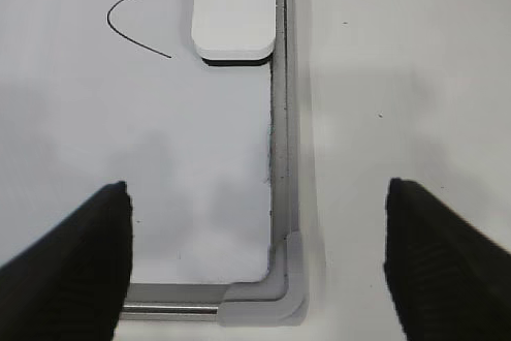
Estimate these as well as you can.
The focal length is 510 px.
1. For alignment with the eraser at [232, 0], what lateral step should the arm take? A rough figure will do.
left: 13 mm
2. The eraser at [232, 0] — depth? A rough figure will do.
roughly 384 mm
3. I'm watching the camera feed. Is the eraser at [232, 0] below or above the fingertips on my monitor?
above
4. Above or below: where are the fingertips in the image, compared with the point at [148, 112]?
below
